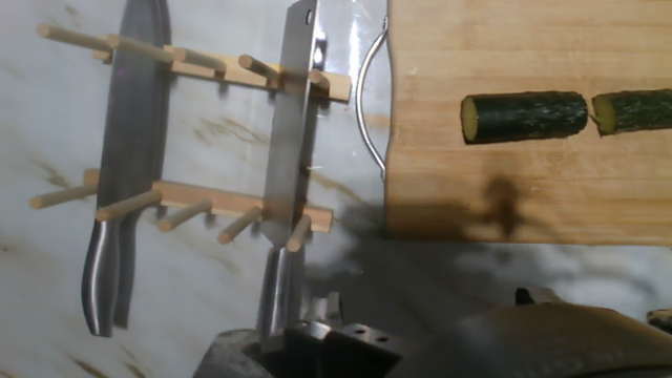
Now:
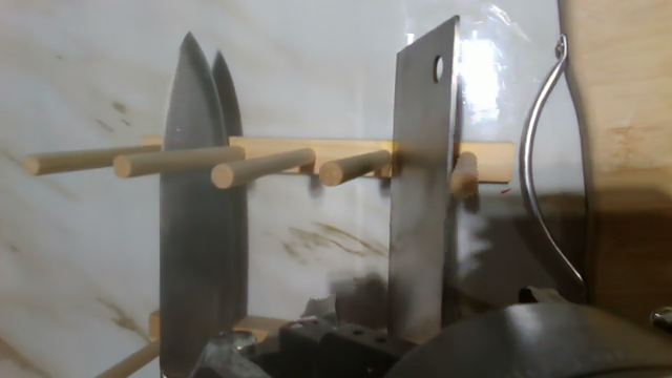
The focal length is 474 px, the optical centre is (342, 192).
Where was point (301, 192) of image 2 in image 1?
[212, 94]
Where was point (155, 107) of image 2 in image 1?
[103, 15]
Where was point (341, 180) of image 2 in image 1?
[251, 67]
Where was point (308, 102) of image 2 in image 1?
[223, 31]
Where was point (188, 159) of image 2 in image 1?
[145, 48]
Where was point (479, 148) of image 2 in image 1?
[331, 77]
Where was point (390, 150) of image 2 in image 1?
[277, 71]
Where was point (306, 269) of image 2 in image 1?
[209, 149]
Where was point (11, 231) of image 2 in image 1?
out of view
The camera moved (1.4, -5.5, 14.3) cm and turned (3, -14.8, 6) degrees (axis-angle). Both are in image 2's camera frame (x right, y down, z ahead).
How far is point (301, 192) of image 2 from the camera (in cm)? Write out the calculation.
Same point in image 1: (212, 94)
Lens distortion: small
Without the rotation = (212, 94) rotated by (-3, 14.8, -6) degrees = (330, 130)
Shift in y = 130 − 192 = -62 px
Pixels from centre = 130 − 192 = -62 px
Depth = (focal length × move down − pixels from centre × move ahead) ÷ shift = (474 × (-5.5) − (-62) × 14.3) ÷ (-62) = (-2607 − (-886.6)) ÷ (-62) = -1720.4 ÷ (-62) = 27.7 cm
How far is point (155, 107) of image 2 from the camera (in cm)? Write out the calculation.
Same point in image 1: (103, 15)
Lens distortion: small
Without the rotation = (103, 15) rotated by (-3, 14.8, -6) degrees = (230, 74)
Shift in x = 230 − 155 = 75 px
Pixels from centre = 230 − 342 = -112 px
Depth = (focal length × move right − pixels from centre × move ahead) ÷ shift = (474 × 1.4 − (-112) × 14.3) ÷ 75 = (663.6 − (-1601.6)) ÷ 75 = 2265.2 ÷ 75 = 30.2 cm
